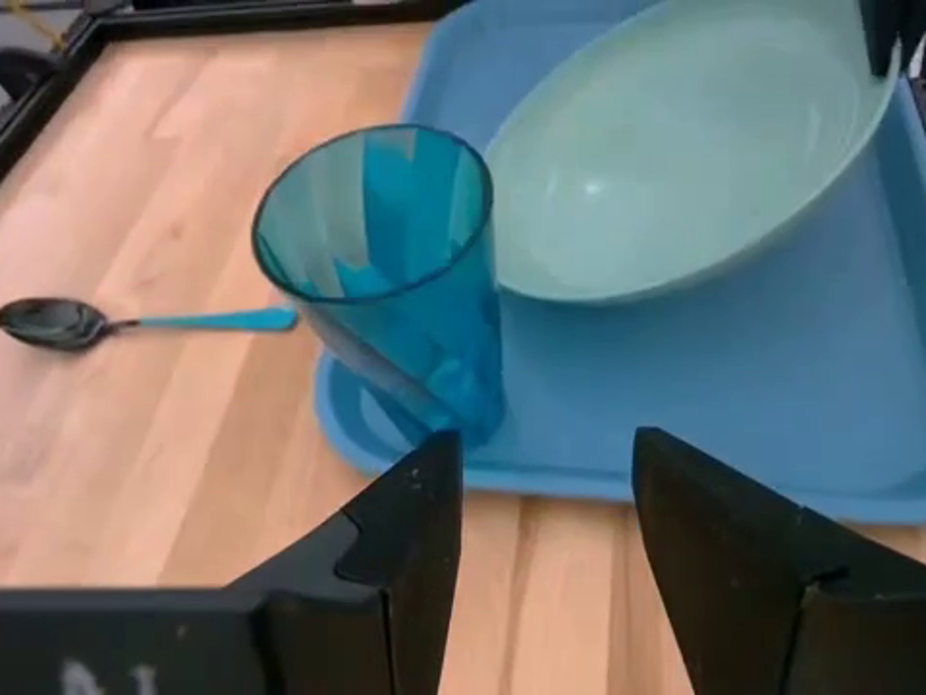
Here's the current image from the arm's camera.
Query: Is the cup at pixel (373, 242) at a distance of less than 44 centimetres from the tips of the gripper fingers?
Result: Yep.
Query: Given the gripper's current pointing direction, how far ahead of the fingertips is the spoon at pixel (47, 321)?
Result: About 11.7 inches.
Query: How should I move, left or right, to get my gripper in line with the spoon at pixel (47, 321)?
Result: Left.
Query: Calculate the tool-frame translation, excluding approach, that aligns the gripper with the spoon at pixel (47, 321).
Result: Left by 12.0 inches, then down by 2.5 inches.
